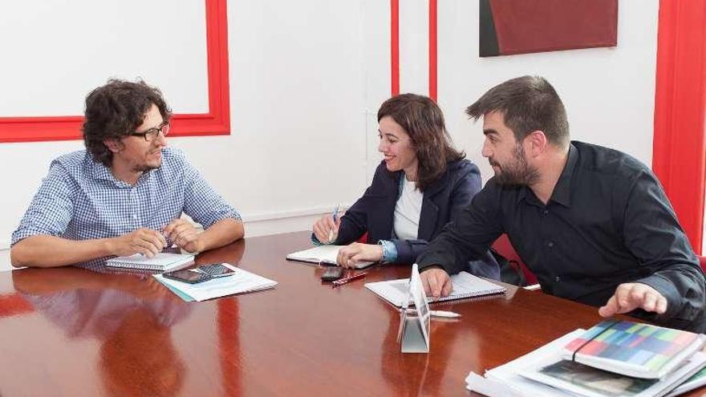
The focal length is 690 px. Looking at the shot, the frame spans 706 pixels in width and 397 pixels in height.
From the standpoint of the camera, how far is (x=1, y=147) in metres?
3.00

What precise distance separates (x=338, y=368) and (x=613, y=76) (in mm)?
2026

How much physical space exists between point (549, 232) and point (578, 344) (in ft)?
2.40

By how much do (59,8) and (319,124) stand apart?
4.81 feet

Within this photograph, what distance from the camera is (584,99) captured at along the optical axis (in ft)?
9.52

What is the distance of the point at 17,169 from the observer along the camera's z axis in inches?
121

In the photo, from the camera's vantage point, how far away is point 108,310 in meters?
1.66

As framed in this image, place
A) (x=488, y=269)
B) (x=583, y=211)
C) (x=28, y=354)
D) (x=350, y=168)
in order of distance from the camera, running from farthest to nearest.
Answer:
(x=350, y=168)
(x=488, y=269)
(x=583, y=211)
(x=28, y=354)

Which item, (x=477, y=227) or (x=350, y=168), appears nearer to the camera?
(x=477, y=227)

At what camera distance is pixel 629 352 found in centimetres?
114

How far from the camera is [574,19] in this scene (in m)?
2.85

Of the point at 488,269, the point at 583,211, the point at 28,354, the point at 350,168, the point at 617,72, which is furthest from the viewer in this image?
the point at 350,168

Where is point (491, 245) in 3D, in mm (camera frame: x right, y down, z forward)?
(457, 156, 2266)

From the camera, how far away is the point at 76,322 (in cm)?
157

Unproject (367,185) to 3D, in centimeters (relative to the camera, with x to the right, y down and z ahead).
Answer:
(8, -8, 414)

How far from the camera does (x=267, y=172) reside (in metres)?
3.77

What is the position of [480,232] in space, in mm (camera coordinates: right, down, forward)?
(380, 102, 2037)

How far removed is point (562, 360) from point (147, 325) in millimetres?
898

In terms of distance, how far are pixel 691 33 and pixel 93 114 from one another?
2.17m

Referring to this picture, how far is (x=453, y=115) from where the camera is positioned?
3.59 metres

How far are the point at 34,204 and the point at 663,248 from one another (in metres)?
1.89

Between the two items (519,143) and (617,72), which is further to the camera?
(617,72)

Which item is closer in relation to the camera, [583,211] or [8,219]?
[583,211]
